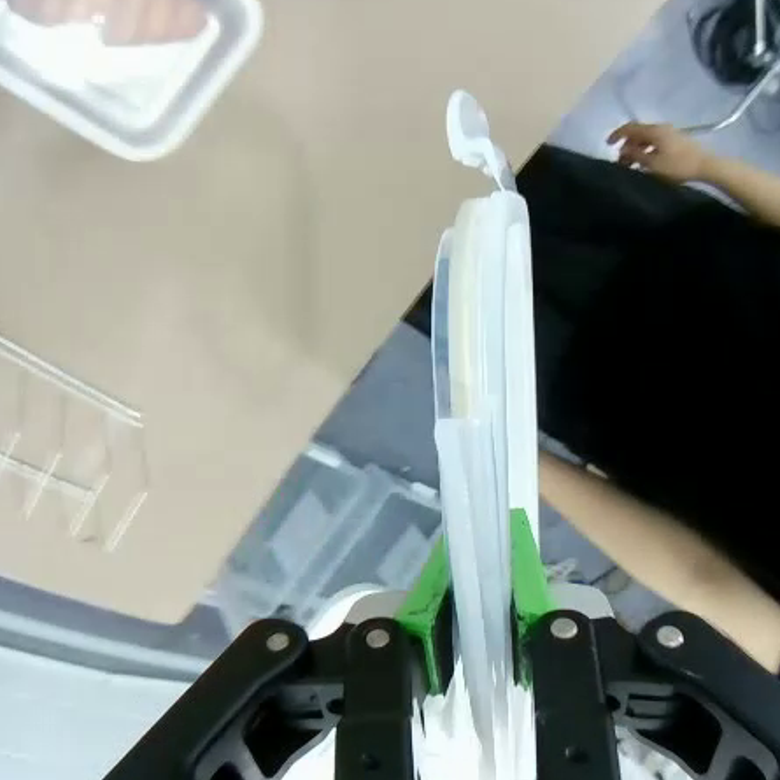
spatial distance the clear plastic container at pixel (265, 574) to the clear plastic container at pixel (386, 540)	44.2 cm
